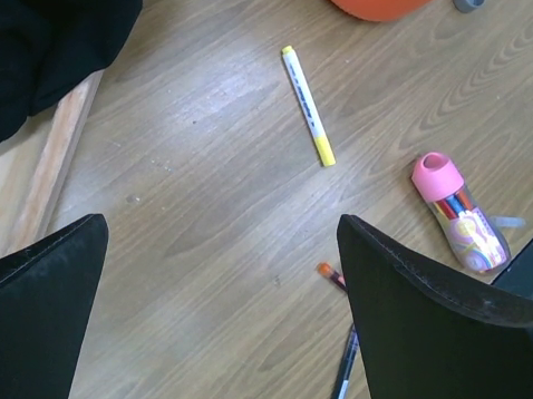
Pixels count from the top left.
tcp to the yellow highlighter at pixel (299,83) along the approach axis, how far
10.0 inches.
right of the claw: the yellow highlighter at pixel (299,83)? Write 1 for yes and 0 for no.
1
